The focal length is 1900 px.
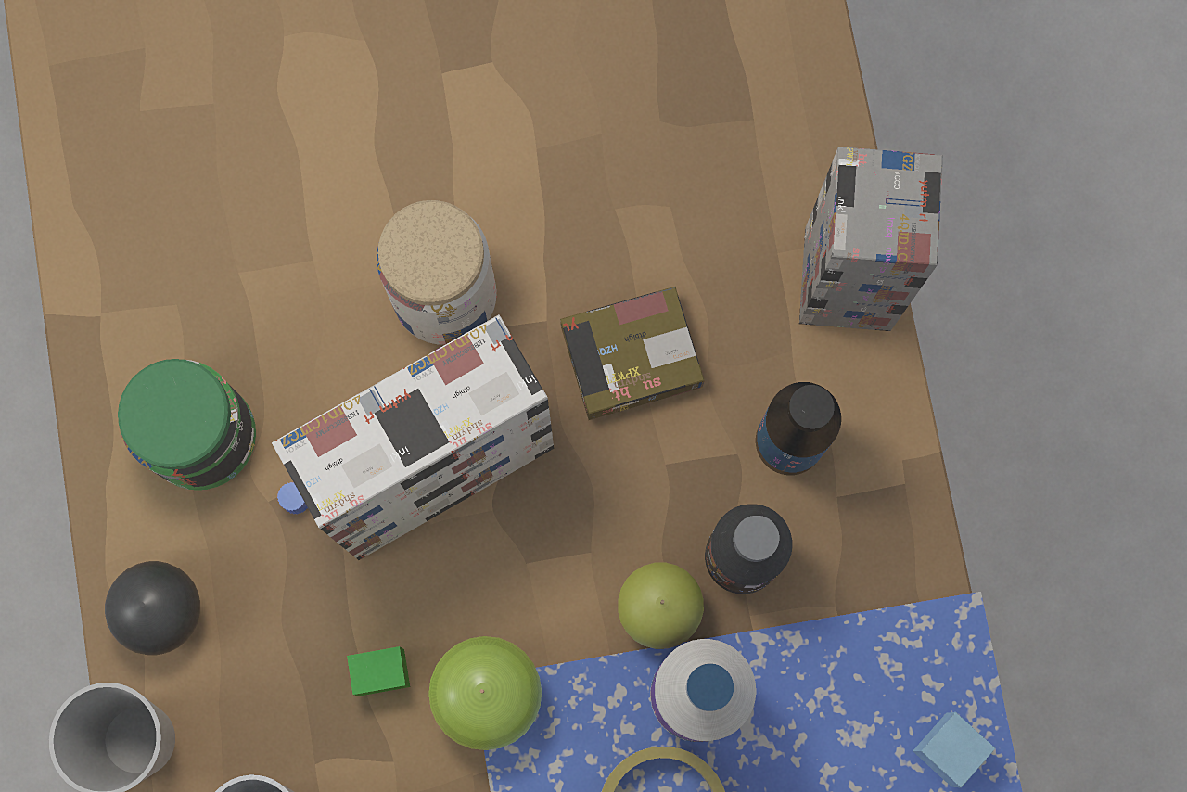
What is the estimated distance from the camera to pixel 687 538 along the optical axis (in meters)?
1.396

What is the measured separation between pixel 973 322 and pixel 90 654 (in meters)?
1.262

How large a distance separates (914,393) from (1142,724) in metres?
0.964

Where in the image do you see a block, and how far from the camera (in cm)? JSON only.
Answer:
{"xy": [378, 671], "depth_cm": 134.2}

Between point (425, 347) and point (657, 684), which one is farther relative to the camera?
point (425, 347)

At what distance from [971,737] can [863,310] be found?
0.311m

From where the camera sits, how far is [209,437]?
1307 millimetres

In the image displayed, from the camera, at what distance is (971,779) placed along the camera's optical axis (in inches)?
53.59

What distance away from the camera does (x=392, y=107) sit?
4.779 ft

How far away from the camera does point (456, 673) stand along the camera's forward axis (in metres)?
1.307

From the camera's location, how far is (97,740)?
4.430ft

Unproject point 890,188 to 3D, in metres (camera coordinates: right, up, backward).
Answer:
(0.194, 0.135, -1.239)

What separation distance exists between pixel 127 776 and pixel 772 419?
20.44 inches

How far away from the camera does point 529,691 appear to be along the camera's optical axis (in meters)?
1.313

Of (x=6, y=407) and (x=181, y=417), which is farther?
(x=6, y=407)

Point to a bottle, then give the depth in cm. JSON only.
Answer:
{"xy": [747, 548], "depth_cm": 127.0}

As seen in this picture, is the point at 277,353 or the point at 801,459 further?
the point at 277,353

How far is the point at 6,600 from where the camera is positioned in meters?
2.231

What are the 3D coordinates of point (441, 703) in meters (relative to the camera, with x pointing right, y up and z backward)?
(-0.105, -0.212, -1.309)
